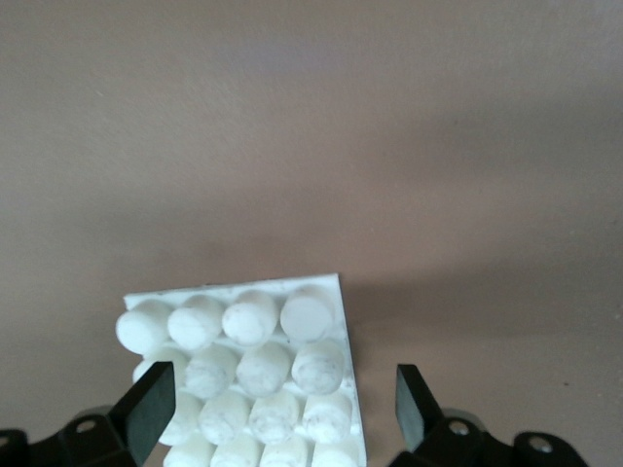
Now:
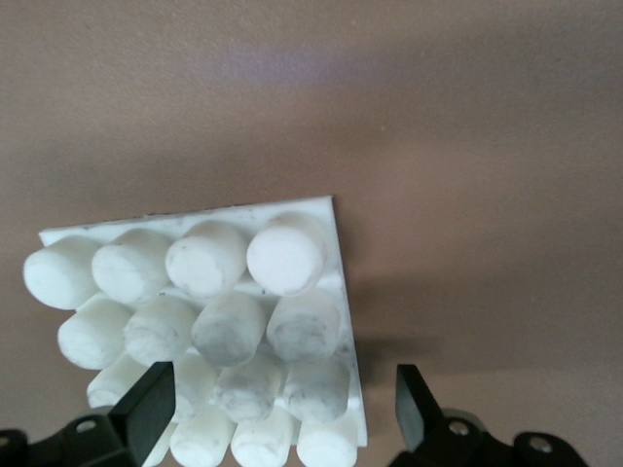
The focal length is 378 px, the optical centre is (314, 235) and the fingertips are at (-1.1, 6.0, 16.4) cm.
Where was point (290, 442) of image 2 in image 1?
[306, 461]
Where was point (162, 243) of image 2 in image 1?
[218, 306]
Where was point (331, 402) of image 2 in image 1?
[338, 425]
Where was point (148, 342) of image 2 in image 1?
[204, 379]
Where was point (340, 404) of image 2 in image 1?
[345, 427]
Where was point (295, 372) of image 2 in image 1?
[312, 401]
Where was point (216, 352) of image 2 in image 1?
[254, 386]
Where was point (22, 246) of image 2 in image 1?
[108, 306]
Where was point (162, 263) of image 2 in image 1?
[219, 320]
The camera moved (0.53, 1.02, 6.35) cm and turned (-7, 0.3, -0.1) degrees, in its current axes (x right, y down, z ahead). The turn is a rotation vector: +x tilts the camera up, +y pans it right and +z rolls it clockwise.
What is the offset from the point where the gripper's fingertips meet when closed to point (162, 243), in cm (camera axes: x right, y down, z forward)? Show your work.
Same point in image 1: (218, 306)
Lens distortion: small
Corrected for the turn = (218, 306) rotated by (7, -0.3, 0.1) degrees = (217, 259)
Disparity in x = 217 - 162 = 55 px
Pixels from centre = 217 - 314 = -97 px
Depth = (focal length × move right - pixels from centre × move ahead) / disparity = (378 × 0.53 - (-97) × 6.35) / 55 = (200.34 - (-615.95)) / 55 = 816.29 / 55 = 14.8 cm
Right of the camera = (x - centre x) × depth / focal length = (162 - 314) × 14.8 / 378 = -6.0 cm
Down from the camera = (y - centre y) × depth / focal length = (243 - 235) × 14.8 / 378 = 0.3 cm
From the fingertips = (right, down, depth) - fingertips = (-6.0, 0.3, 14.8) - (-1.1, 6.0, 16.4) = (-4.9, -5.7, -1.6) cm
Between the fingers? no
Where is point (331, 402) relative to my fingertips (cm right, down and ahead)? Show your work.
Same point in image 1: (338, 425)
Lens distortion: small
Corrected for the turn = (338, 425) rotated by (7, -0.3, 0.1) degrees = (335, 370)
Disparity in y = 370 - 402 = -32 px
Pixels from centre = 370 - 235 = 135 px
Depth = (focal length × move down - pixels from centre × move ahead) / disparity = (378 × 1.02 - 135 × 6.35) / (-32) = (385.56 - 857.25) / (-32) = -471.69 / (-32) = 14.7 cm
Right of the camera = (x - centre x) × depth / focal length = (331 - 314) × 14.7 / 378 = 0.7 cm
Down from the camera = (y - centre y) × depth / focal length = (402 - 235) × 14.7 / 378 = 6.5 cm
From the fingertips = (right, down, depth) - fingertips = (0.7, 6.5, 14.7) - (-1.1, 6.0, 16.4) = (1.8, 0.5, -1.7) cm
Between the fingers? yes
